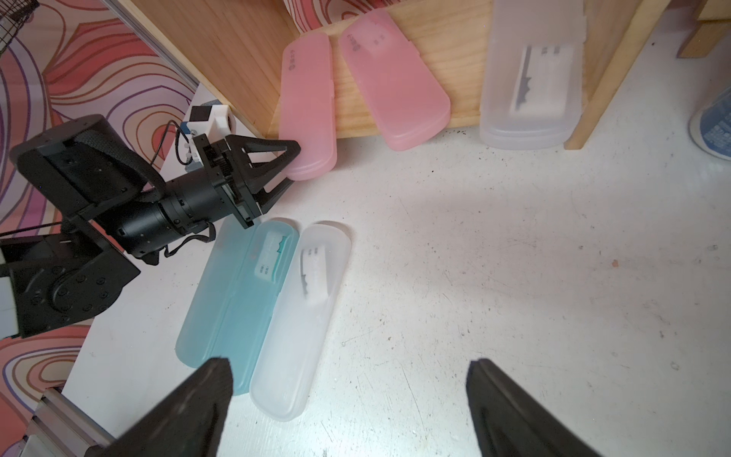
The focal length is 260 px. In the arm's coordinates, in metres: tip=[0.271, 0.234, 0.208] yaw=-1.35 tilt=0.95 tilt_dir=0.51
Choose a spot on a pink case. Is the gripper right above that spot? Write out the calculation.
Pink case: at (407, 100)
Going straight down, the gripper lands at: (426, 362)
Error right in the image ≈ 0.019 m, ignoring height (the point only appears left of the landing spot because of the viewpoint)
Error up in the image ≈ 0.244 m
Image right, in the arm's axes = (cos(yaw), sin(yaw)) = (cos(-1.35), sin(-1.35)) = (0.219, -0.976)
Image up, in the arm's axes = (-sin(yaw), cos(yaw)) = (0.976, 0.219)
Move = error right × image right + error up × image up = 0.019 × (0.219, -0.976) + 0.244 × (0.976, 0.219) = (0.242, 0.035) m
New position = tip + move = (0.271, 0.234) + (0.242, 0.035) = (0.513, 0.269) m
Length of the move = √(0.242² + 0.035²) = 0.245 m
Lined up (within 0.02 m)? 0.245 ≥ 0.02, so no
